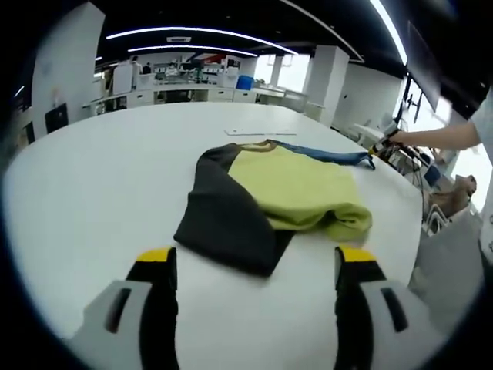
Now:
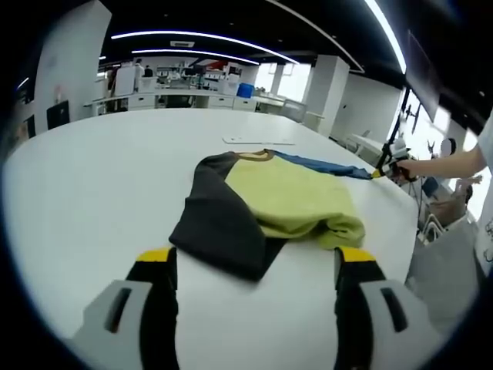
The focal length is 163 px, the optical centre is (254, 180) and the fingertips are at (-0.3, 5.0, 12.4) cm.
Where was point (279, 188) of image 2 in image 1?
[284, 179]
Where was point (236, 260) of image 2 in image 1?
[244, 255]
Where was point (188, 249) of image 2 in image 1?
[193, 246]
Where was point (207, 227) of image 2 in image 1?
[212, 222]
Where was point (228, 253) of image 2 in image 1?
[235, 248]
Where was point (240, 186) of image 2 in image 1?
[244, 178]
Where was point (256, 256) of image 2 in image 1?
[264, 250]
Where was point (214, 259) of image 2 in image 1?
[221, 255]
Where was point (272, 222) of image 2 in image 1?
[279, 214]
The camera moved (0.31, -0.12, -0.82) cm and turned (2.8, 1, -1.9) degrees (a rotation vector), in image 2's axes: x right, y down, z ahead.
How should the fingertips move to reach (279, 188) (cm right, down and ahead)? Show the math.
Same point in image 1: (284, 179)
Lens distortion: small
Without the rotation = (284, 179) rotated by (-2.8, -1, 1.9) degrees = (281, 188)
Parallax in x = 281 - 279 = 2 px, too small to triangulate
Depth by eye ≈ 32.5 cm
Right of the camera = (x - centre x) · depth / focal length = (279 - 254) · 32.5 / 163 = 5.0 cm
Down from the camera = (y - centre y) · depth / focal length = (188 - 180) · 32.5 / 163 = 1.6 cm
From the fingertips = (right, down, depth) - fingertips = (5.0, 1.6, 32.5) - (-0.3, 5.0, 12.4) = (5.3, -3.4, 20.1) cm
Would the fingertips close on that exact spot? no
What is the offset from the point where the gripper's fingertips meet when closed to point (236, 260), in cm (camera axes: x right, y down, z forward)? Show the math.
Same point in image 1: (244, 255)
Lens distortion: small
Without the rotation = (244, 255) rotated by (-2.8, -1, 1.9) degrees = (238, 265)
Parallax in y = 265 - 260 = 5 px, too small to triangulate
Depth by eye ≈ 16.1 cm
Right of the camera ≈ -2.0 cm
Down from the camera ≈ 8.6 cm
From the fingertips = (right, down, depth) - fingertips = (-2.0, 8.6, 16.1) - (-0.3, 5.0, 12.4) = (-1.7, 3.6, 3.7) cm
Would the fingertips close on that exact spot? no
